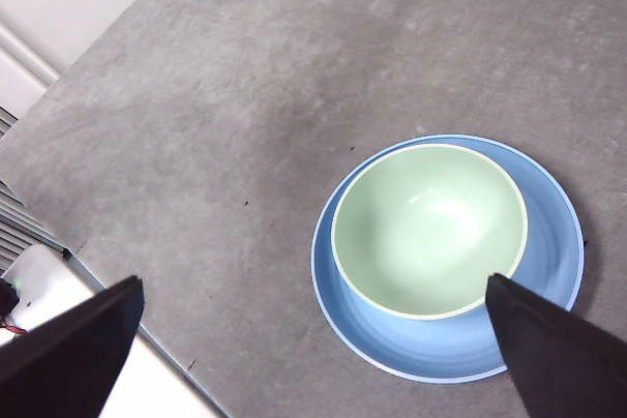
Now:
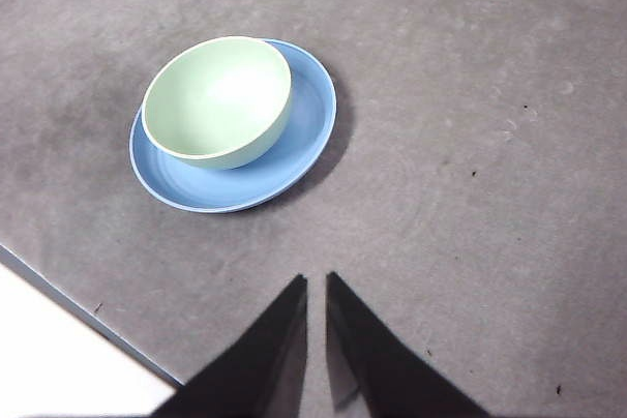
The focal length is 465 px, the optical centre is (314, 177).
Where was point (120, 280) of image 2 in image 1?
[211, 338]
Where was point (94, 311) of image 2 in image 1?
[188, 368]
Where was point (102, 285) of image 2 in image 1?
[196, 341]
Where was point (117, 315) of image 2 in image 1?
[208, 374]
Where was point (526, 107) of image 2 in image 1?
out of view
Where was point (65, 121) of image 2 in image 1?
[167, 173]
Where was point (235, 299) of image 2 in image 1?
[318, 370]
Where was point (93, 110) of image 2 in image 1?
[191, 162]
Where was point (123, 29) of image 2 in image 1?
[219, 81]
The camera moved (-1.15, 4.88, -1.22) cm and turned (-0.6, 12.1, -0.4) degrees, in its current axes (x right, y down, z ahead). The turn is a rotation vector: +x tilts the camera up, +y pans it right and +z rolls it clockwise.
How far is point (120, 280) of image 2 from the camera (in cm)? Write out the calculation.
In image 1: (211, 338)
Lens distortion: small
With the camera's turn undone = (211, 338) rotated by (0.6, -12.1, 0.4) degrees = (101, 343)
Disparity in y = 343 - 280 = 63 px
Pixels from centre = 343 - 177 = 166 px
Depth = (focal length * move down - pixels from centre * move ahead) / disparity = (465 * 4.88 - 166 * (-1.22)) / 63 = (2269.2 - (-202.52)) / 63 = 2471.72 / 63 = 39.2 cm
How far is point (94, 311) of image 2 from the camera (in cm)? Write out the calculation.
In image 1: (188, 368)
Lens distortion: small
With the camera's turn undone = (188, 368) rotated by (0.6, -12.1, 0.4) degrees = (74, 377)
Disparity in y = 377 - 311 = 66 px
Pixels from centre = 377 - 177 = 200 px
Depth = (focal length * move down - pixels from centre * move ahead) / disparity = (465 * 4.88 - 200 * (-1.22)) / 66 = (2269.2 - (-244)) / 66 = 2513.2 / 66 = 38.1 cm
